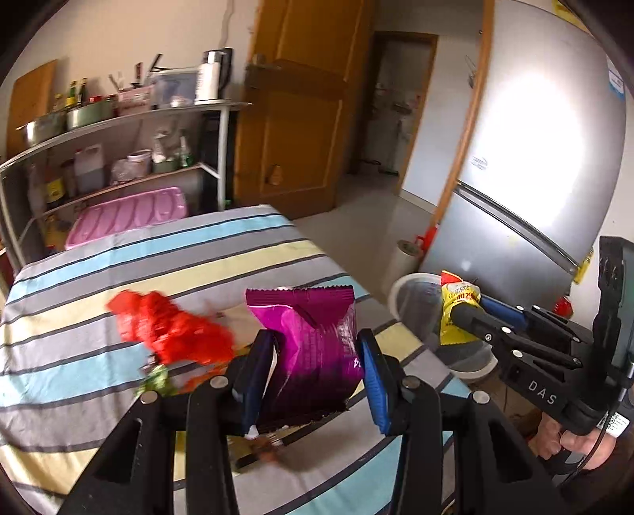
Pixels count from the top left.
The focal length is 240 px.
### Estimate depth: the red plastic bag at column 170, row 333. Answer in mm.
164 mm

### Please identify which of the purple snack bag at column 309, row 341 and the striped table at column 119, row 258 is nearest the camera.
The purple snack bag

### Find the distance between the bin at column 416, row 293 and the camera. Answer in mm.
476 mm

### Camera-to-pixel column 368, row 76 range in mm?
2118 mm

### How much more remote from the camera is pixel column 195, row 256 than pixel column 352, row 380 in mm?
238 mm

